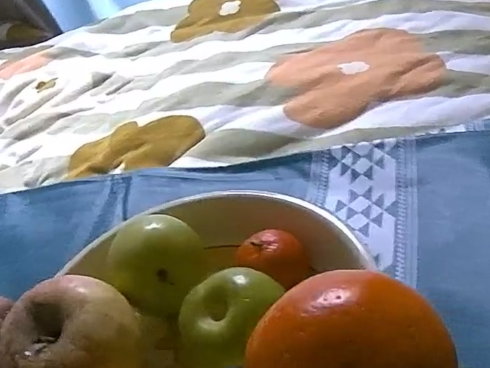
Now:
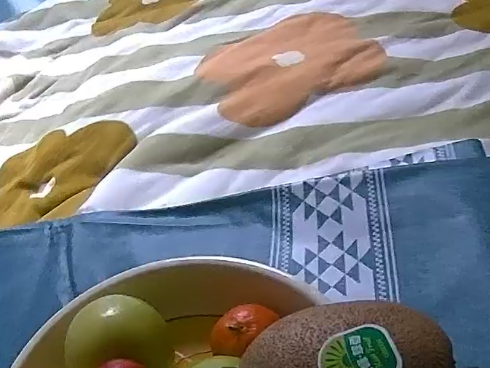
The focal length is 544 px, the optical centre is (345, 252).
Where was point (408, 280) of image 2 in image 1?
[427, 229]
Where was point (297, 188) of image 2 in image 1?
[336, 151]
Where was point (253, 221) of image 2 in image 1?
[294, 177]
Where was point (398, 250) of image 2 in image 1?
[421, 203]
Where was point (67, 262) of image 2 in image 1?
[123, 206]
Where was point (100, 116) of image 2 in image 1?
[172, 111]
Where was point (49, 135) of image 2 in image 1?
[123, 126]
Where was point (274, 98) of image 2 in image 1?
[337, 102]
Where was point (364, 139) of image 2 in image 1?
hidden
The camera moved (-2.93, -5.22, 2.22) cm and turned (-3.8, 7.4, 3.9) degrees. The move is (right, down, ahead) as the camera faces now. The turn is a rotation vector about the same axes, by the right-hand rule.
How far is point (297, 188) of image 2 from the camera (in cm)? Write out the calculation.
Same point in image 1: (336, 151)
Lens distortion: small
Corrected for the turn = (336, 151) rotated by (3.8, -7.4, -3.9) degrees = (256, 115)
Shift in y = 115 - 188 = -73 px
Pixels from centre = 115 - 252 = -137 px
Depth = (focal length * move down - pixels from centre * move ahead) / shift = (544 * (-5.22) - (-137) * 2.22) / (-73) = (-2839.68 - (-304.14)) / (-73) = -2535.54 / (-73) = 34.7 cm
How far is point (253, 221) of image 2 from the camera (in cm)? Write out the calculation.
Same point in image 1: (294, 177)
Lens distortion: small
Corrected for the turn = (294, 177) rotated by (3.8, -7.4, -3.9) degrees = (214, 144)
Shift in y = 144 - 221 = -77 px
Pixels from centre = 144 - 252 = -108 px
Depth = (focal length * move down - pixels from centre * move ahead) / shift = (544 * (-5.22) - (-108) * 2.22) / (-77) = (-2839.68 - (-239.76)) / (-77) = -2599.92 / (-77) = 33.8 cm
